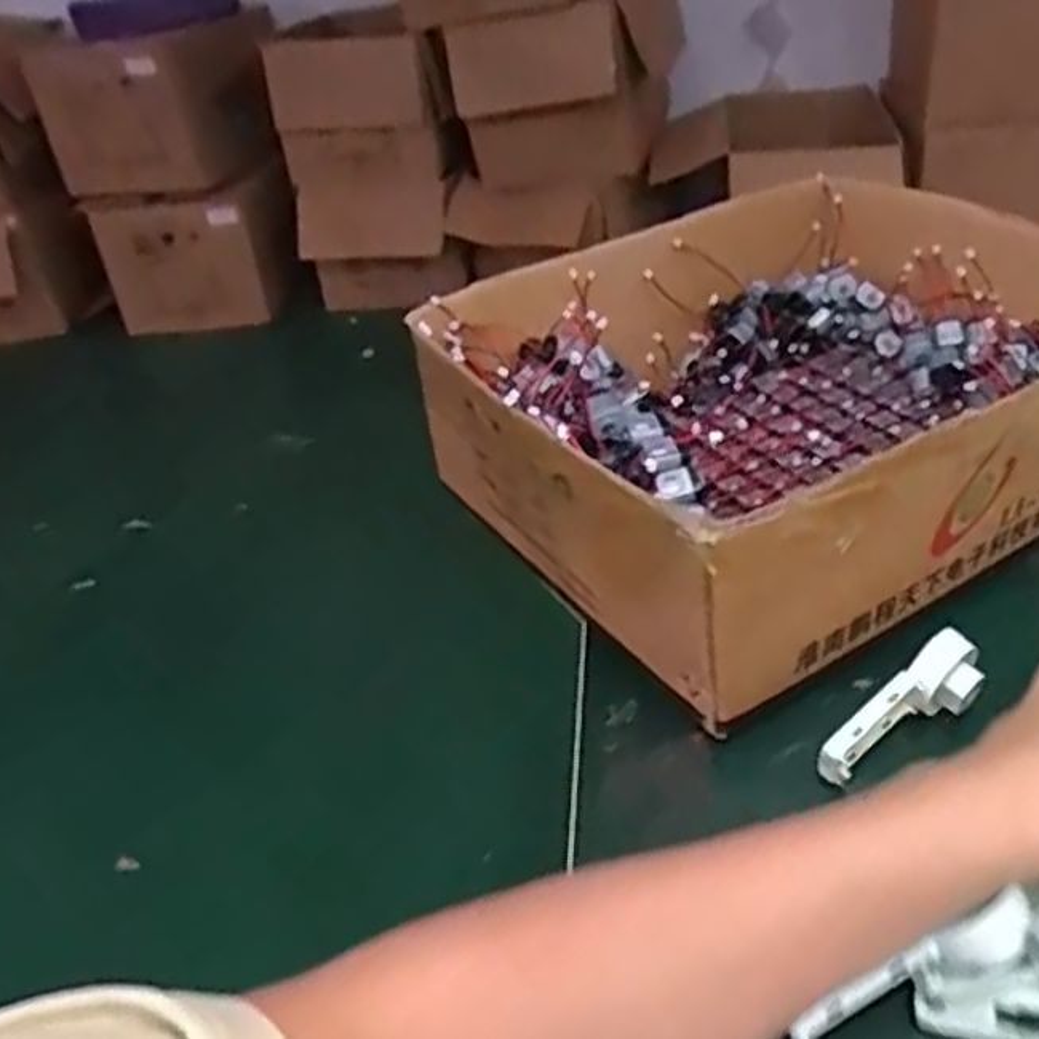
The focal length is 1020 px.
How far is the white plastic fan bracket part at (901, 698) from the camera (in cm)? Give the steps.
Edges: (831, 785), (975, 645)
Real size ≈ 8.9 cm
Apparent size = √((975 - 831)² + (785 - 645)²) = 201 px
Distance from the camera = focal length · real size / apparent size = 1020 · 8.9 / 201 = 45.2 cm
